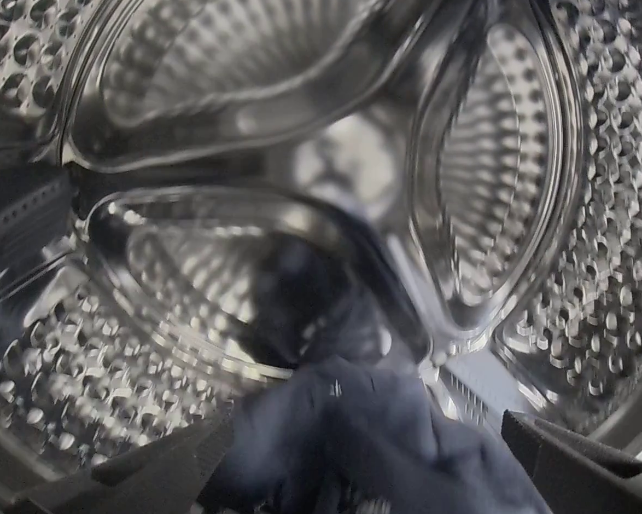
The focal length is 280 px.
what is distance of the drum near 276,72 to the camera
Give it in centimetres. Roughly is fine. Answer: I'd estimate 18 centimetres.
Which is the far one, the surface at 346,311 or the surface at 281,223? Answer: The surface at 346,311 is the farther one.
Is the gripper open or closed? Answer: The gripper is open, with its two jaws spread well apart.
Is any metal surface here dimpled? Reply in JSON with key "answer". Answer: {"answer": "yes"}
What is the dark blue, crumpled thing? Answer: It is a piece of fabric, probably laundry.
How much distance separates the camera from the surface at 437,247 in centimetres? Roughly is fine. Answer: It's roughly 25 centimetres from the lens.
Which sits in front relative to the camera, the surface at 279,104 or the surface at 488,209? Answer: The surface at 279,104 is closest.
